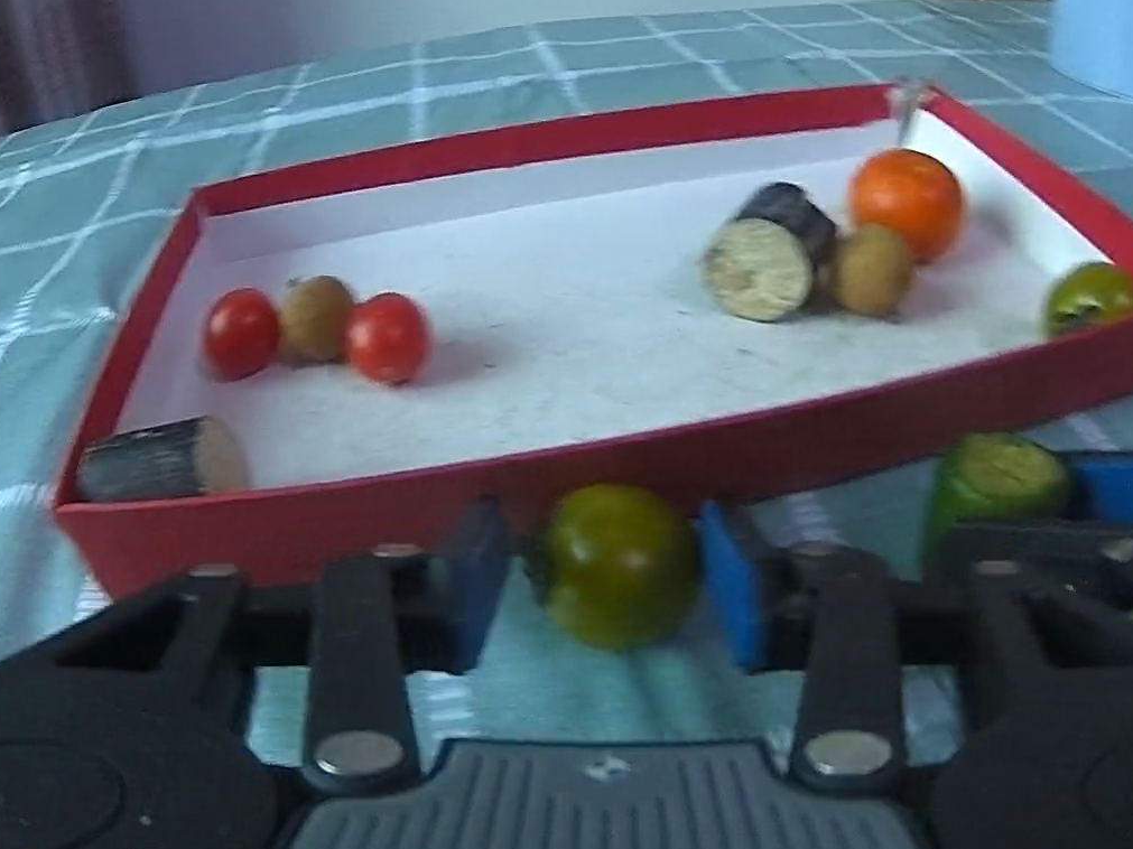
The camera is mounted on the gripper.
Q: Answer farther or closer: relative to the camera, which way must the brown fruit at <874, 267> move to reach the green tomato at <613, 565>?
A: closer
Q: If the robot picked up the green tomato at <613, 565>, which horizontal direction would it need to carry it to reach the brown fruit at <874, 267>?
A: right
Q: To end up at the green tomato at <613, 565>, does the shallow red-rimmed white cardboard tray at <550, 246> have to move farther from the camera or closer to it?
A: closer
Q: Is the shallow red-rimmed white cardboard tray at <550, 246> found to the left or right of the brown fruit at <874, 267> in this wrist-cam image?
A: left
